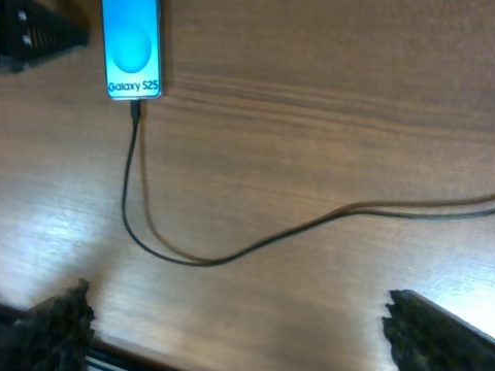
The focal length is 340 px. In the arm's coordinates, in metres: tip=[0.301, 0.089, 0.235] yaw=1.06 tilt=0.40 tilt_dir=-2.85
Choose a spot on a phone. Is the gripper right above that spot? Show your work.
Phone: at (132, 15)
Where the gripper would land: (314, 184)
Offset right in the picture ≈ -0.192 m
Offset up in the picture ≈ 0.169 m
Picture right, in the arm's axes = (cos(yaw), sin(yaw)) = (cos(1.06), sin(1.06)) = (0.489, 0.872)
Picture up, in the arm's axes = (-sin(yaw), cos(yaw)) = (-0.872, 0.489)
Move = offset right · picture right + offset up · picture up = -0.192 · (0.489, 0.872) + 0.169 · (-0.872, 0.489) = (-0.241, -0.085) m
New position = tip + move = (0.301, 0.089) + (-0.241, -0.085) = (0.060, 0.004) m
Length of the move = √((-0.241)² + (-0.085)²) = 0.256 m
Lined up (within 0.02 m)? 0.256 ≥ 0.02, so no
